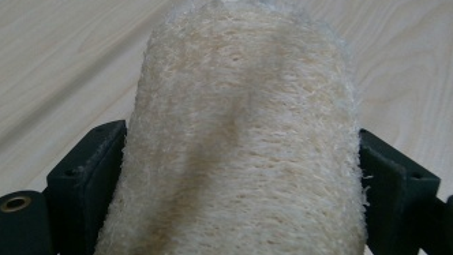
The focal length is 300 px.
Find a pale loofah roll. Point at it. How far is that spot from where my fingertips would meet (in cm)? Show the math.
Where the fingertips would meet: at (224, 141), depth ~ 11.4 cm
Pale loofah roll: at (236, 210), depth ~ 5.7 cm
Forward = object depth - fingertip depth = 5.7 - 11.4 = -5.7 cm
Right of the fingertips ~ -0.2 cm
Down from the fingertips ~ 1.0 cm
Distance = sqrt(forward**2 + right**2 + down**2) = sqrt((-5.7)**2 + (-0.2)**2 + 1.0**2) = 5.8 cm
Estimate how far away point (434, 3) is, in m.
0.21
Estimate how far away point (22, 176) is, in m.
0.16
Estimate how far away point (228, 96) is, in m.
0.07
